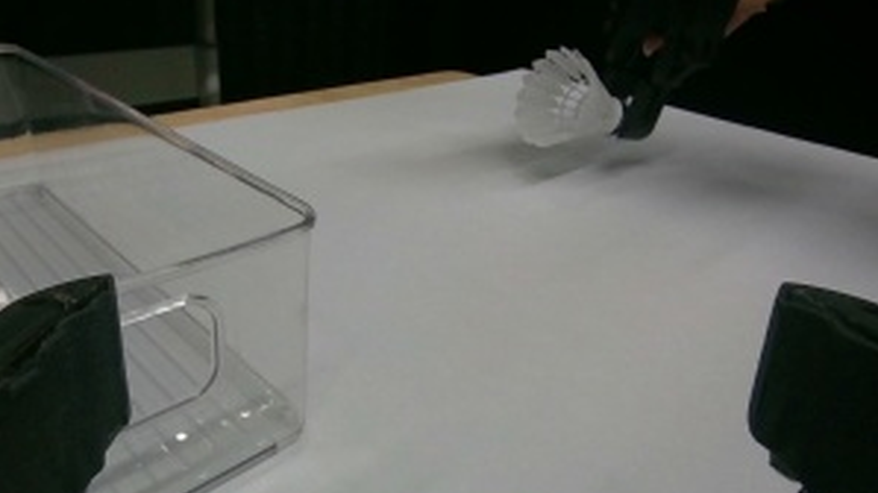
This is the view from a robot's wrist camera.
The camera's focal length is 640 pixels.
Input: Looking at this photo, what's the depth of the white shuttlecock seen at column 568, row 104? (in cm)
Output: About 41.4 centimeters
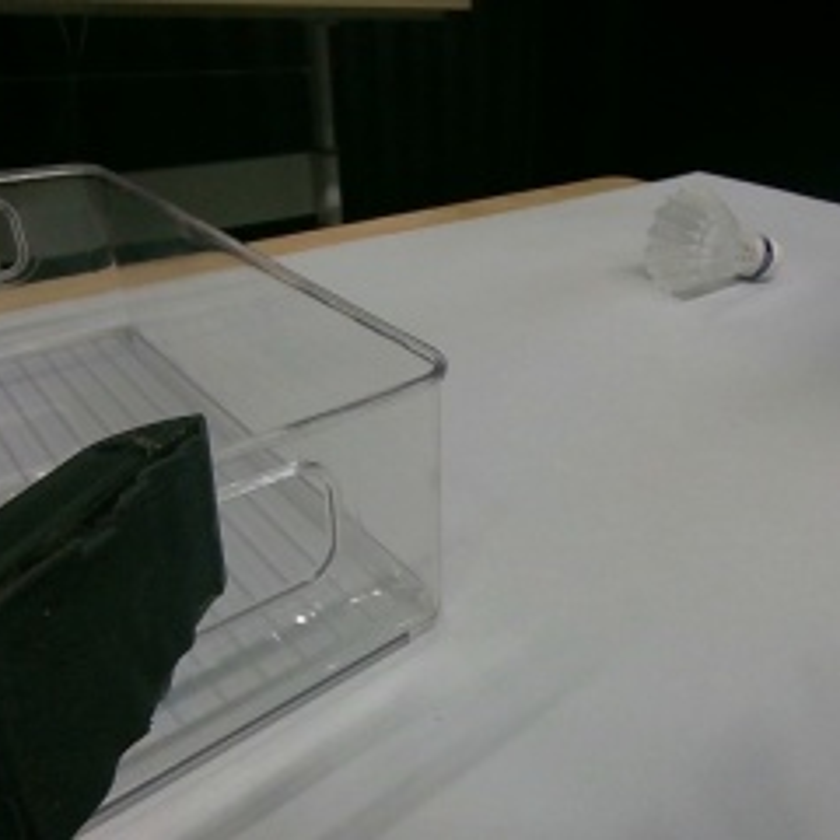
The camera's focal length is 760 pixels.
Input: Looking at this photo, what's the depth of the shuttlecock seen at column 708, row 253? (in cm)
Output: About 43.2 centimeters
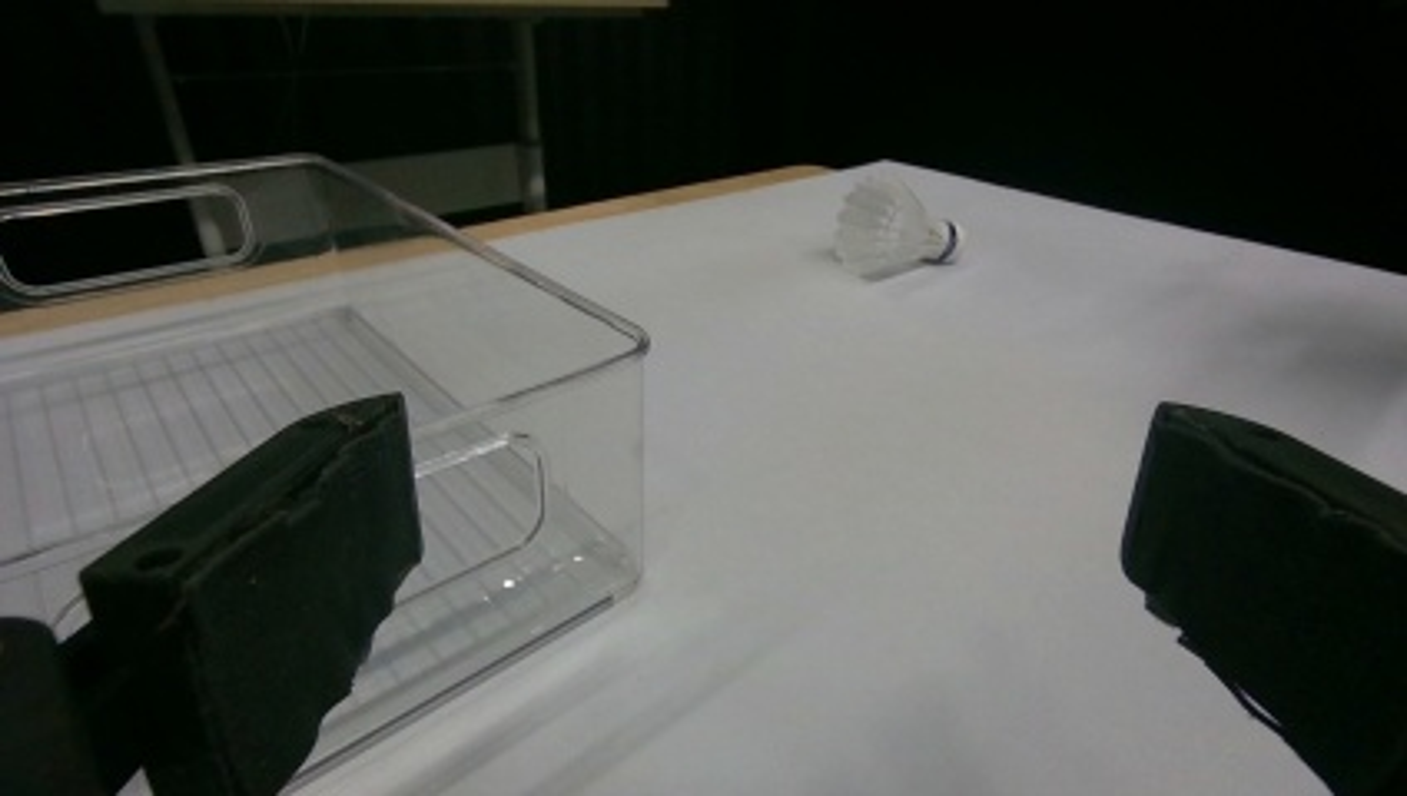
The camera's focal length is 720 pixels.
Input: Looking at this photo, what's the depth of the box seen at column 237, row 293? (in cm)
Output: About 35.0 centimeters
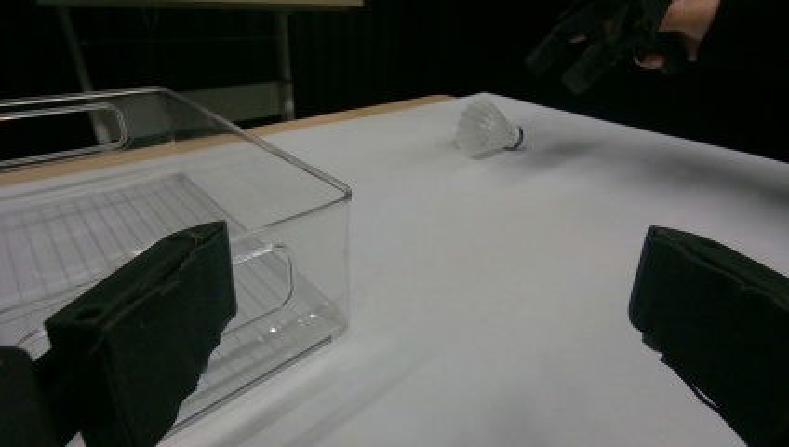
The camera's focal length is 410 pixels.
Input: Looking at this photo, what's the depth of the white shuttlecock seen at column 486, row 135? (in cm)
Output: About 44.4 centimeters
